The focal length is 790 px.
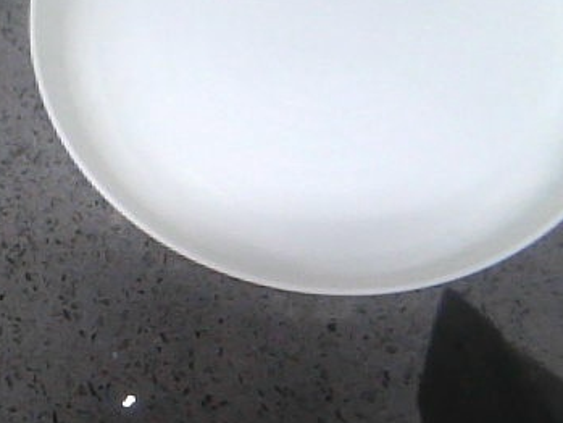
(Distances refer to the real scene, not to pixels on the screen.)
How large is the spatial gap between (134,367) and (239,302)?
35mm

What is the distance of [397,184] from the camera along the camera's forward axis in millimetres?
246

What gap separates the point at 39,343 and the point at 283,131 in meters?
0.10

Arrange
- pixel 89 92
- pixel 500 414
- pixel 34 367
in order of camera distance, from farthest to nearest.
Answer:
pixel 89 92
pixel 34 367
pixel 500 414

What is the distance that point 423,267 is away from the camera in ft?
0.75

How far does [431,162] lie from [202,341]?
8.9 cm

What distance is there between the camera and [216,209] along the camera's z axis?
0.24 meters

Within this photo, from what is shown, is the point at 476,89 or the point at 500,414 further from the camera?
the point at 476,89

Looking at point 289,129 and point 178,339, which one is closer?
point 178,339

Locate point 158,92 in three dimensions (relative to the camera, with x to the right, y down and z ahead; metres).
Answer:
(-0.039, -0.038, 0.252)

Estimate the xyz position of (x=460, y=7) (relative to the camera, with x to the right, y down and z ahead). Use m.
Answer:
(0.059, -0.067, 0.267)

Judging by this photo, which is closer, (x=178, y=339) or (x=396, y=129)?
(x=178, y=339)

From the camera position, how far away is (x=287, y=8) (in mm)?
264

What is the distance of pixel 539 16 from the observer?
267 mm

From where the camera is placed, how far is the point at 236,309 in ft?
0.76

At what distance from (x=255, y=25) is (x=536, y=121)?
0.09 m

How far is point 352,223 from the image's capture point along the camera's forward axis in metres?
0.24

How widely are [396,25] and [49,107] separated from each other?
11.6 centimetres

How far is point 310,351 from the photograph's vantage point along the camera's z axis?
8.99 inches

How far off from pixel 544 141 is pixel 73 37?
0.491 ft

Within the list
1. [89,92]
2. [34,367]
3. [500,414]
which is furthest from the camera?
[89,92]

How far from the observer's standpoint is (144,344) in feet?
0.74

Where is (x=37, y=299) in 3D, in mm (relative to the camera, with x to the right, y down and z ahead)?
(-72, 26, 230)
